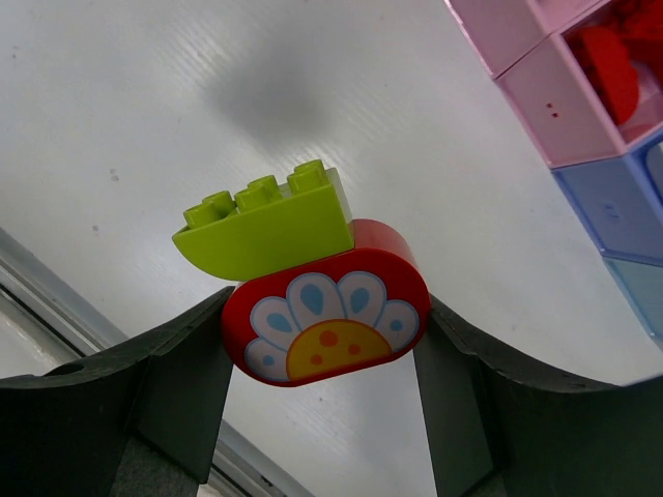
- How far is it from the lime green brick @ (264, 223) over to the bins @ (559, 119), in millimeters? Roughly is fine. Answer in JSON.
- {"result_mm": 216}
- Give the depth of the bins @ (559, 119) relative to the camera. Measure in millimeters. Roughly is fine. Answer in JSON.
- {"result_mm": 244}
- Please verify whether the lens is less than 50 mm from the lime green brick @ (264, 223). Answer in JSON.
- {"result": false}
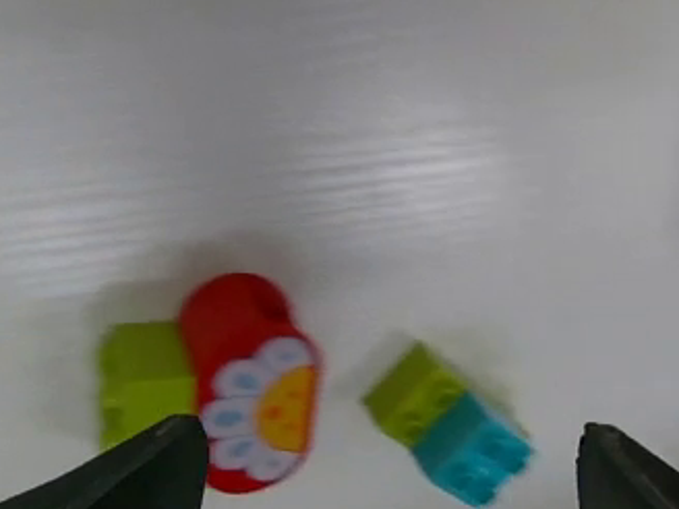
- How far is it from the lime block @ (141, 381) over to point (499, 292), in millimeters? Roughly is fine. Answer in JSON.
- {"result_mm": 135}
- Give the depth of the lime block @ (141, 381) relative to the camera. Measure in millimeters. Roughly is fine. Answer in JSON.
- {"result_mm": 226}
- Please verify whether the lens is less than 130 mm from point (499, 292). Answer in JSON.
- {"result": false}
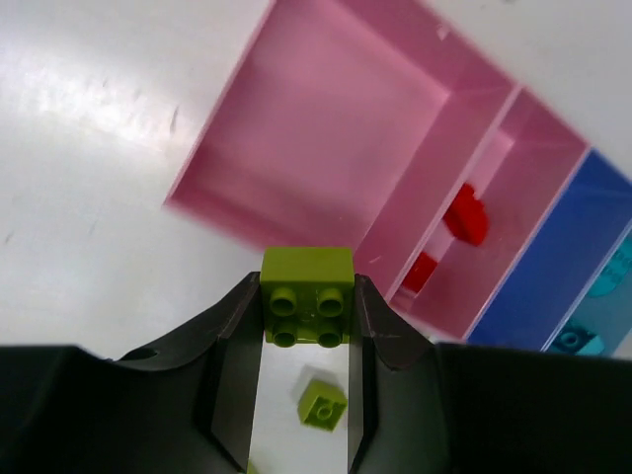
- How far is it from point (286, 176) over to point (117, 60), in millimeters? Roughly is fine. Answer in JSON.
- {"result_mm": 130}
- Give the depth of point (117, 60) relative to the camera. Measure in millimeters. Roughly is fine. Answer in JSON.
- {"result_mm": 240}
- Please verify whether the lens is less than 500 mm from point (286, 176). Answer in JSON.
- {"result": true}
